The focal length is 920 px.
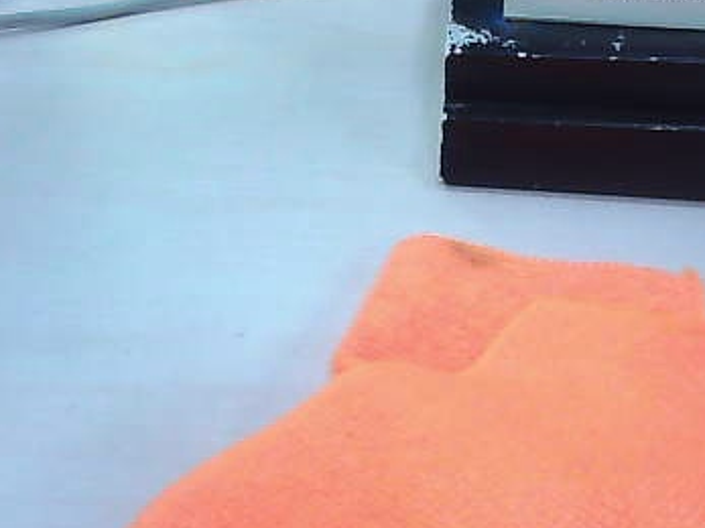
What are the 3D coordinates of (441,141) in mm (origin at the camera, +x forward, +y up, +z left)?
(355, 48, -35)

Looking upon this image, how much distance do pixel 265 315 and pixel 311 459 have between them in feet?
0.334

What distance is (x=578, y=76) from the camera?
1.014ft

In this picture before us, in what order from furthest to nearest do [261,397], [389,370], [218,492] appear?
1. [261,397]
2. [389,370]
3. [218,492]

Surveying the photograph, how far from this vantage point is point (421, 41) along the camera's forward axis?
42.1 cm

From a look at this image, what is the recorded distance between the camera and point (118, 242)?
31.2cm

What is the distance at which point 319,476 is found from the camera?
17.9cm

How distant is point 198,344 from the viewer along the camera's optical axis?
0.272 meters

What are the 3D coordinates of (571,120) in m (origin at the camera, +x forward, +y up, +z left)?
(0.311, 0.049, -0.075)

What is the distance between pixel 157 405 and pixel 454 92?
146 millimetres

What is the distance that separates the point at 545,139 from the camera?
31.4 centimetres

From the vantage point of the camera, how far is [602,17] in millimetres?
318

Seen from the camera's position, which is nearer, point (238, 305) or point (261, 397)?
point (261, 397)

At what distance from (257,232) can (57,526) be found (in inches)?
4.74

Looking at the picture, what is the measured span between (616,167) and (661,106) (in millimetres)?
25

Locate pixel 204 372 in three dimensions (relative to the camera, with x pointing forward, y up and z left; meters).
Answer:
(0.263, -0.031, 0.042)

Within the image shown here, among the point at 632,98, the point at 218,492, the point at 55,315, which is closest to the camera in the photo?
the point at 218,492

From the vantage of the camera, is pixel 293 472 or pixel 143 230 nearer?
pixel 293 472

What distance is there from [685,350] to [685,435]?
0.042 m

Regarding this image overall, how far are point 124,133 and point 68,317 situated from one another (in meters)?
0.107

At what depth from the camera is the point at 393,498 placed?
17.2 centimetres

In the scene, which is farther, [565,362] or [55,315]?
[55,315]

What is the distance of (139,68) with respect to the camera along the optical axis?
409 millimetres
